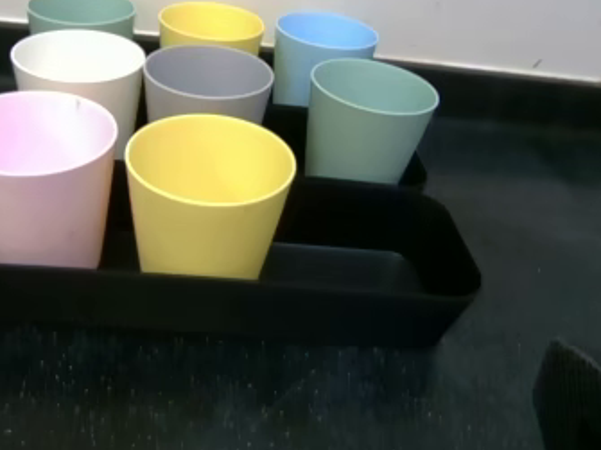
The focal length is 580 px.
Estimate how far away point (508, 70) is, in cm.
49.6
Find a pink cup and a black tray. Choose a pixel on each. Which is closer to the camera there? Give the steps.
Pink cup: at (26, 138), depth ≈ 28.3 cm
Black tray: at (322, 296), depth ≈ 25.6 cm
Compare the depths: 25.6 < 28.3
Answer: black tray
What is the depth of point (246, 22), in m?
0.420
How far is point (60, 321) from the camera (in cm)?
27.6
